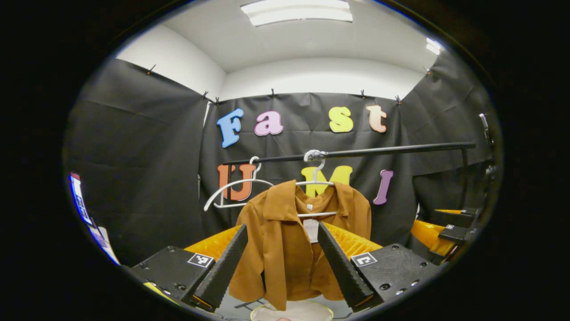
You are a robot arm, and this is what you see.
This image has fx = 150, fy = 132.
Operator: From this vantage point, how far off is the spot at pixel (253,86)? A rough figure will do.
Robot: 184 centimeters
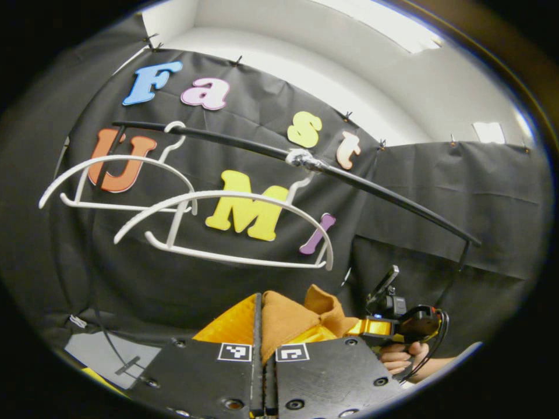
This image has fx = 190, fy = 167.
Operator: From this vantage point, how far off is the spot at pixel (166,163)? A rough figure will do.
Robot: 62 centimeters
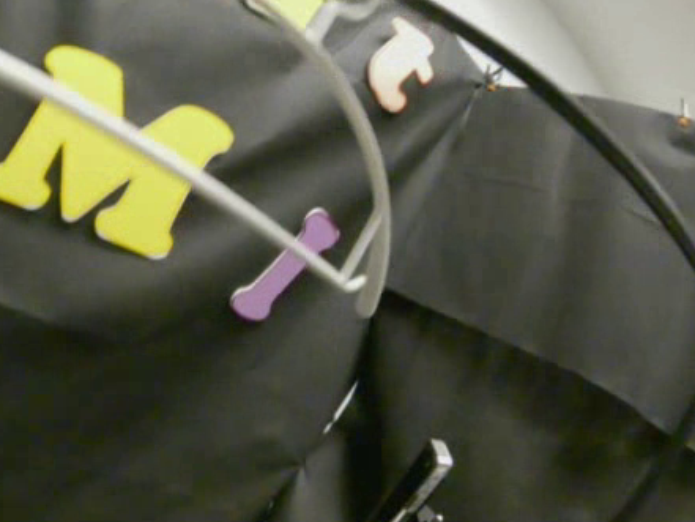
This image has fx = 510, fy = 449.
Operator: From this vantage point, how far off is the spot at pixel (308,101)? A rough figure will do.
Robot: 86 centimeters
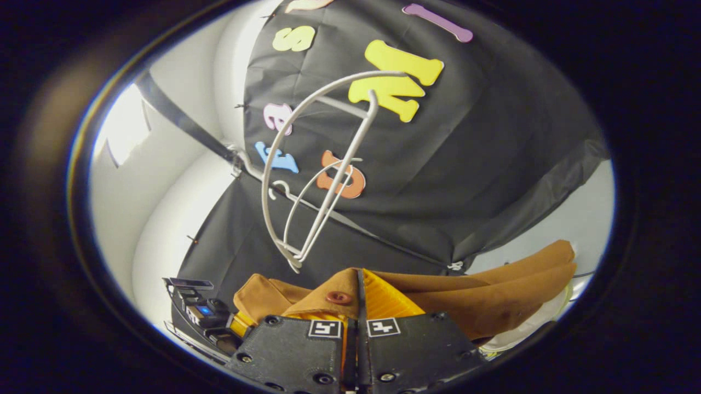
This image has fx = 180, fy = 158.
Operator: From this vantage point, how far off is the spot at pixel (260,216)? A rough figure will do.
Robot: 118 centimeters
